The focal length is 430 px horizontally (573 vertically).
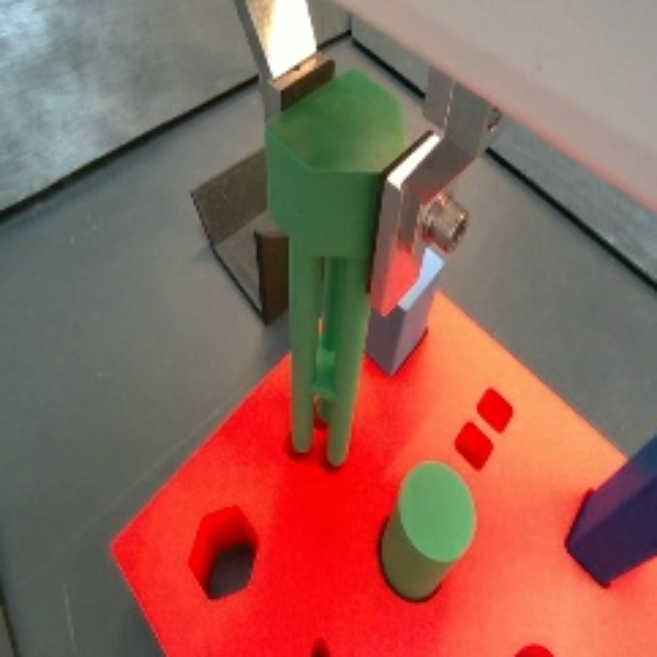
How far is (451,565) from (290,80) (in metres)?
0.152

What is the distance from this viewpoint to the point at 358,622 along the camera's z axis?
0.205 metres

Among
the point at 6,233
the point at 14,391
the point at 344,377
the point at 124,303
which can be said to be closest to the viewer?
the point at 344,377

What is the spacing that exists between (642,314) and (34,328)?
50.4 cm

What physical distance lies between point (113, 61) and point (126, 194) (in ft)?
0.348

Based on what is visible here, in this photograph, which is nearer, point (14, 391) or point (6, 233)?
point (14, 391)

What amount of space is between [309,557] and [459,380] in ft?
0.405

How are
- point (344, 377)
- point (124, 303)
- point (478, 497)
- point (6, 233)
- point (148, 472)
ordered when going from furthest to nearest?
point (6, 233) > point (124, 303) > point (148, 472) > point (478, 497) > point (344, 377)

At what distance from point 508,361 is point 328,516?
140 millimetres

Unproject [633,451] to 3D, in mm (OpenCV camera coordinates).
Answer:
(219, 66, 311)

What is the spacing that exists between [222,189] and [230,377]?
0.131 metres

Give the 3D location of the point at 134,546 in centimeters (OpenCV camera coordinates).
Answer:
(-9.9, 8.4, 21.4)

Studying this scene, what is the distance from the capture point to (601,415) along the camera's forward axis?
322mm

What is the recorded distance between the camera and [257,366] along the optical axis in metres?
0.326

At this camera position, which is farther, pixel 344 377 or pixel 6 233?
pixel 6 233

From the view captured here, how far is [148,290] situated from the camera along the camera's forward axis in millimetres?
354

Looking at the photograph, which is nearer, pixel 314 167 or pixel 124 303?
pixel 314 167

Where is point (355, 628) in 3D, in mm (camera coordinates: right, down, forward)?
(13, 108, 204)

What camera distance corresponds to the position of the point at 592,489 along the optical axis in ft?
0.794

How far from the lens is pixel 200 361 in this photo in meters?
0.325

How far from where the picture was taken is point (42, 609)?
0.243 m

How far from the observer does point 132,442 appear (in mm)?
292

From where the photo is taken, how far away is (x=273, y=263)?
0.309m
